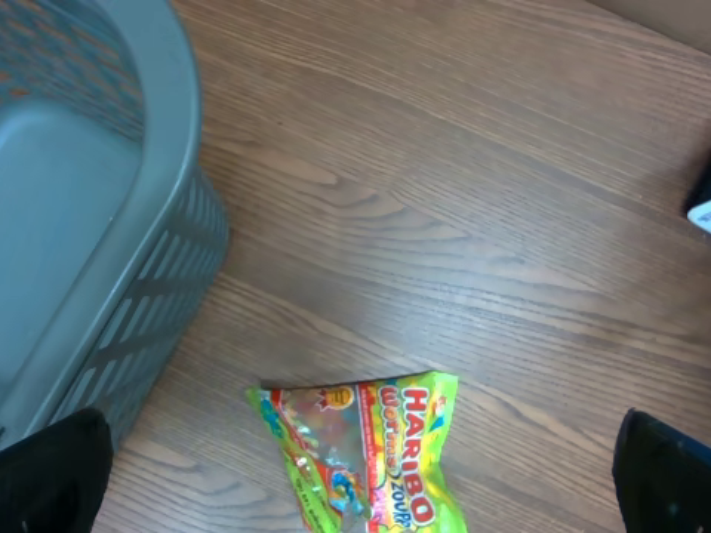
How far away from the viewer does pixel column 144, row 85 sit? The depth is 0.160 metres.
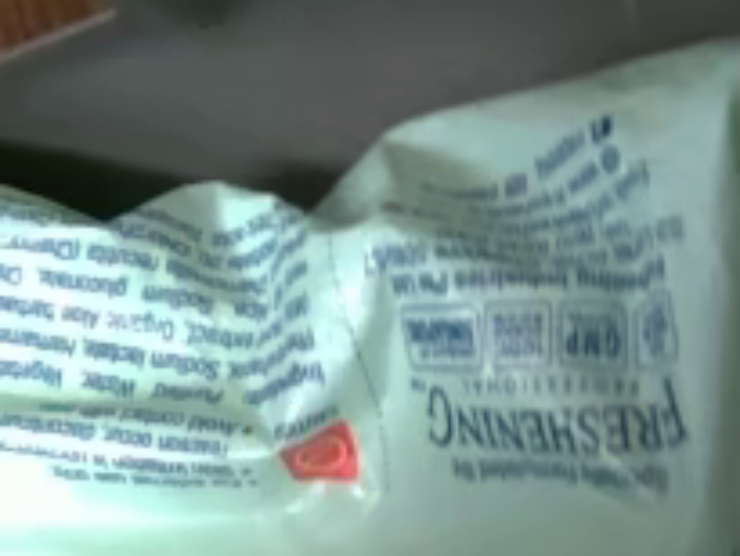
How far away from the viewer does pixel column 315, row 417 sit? The depth is 0.094 metres.
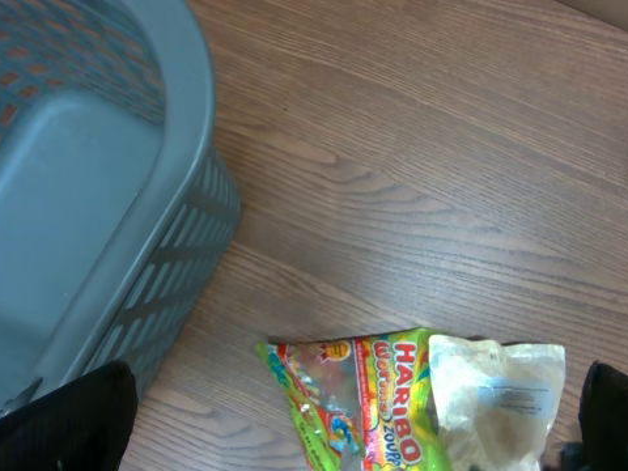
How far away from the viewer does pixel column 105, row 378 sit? The depth is 0.088 metres.
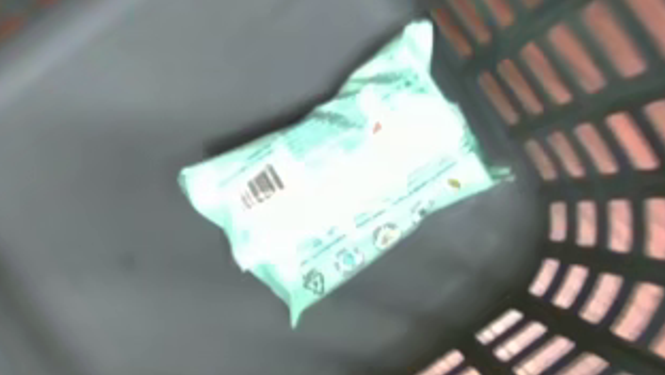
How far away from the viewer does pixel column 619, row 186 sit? The depth is 0.277 metres.
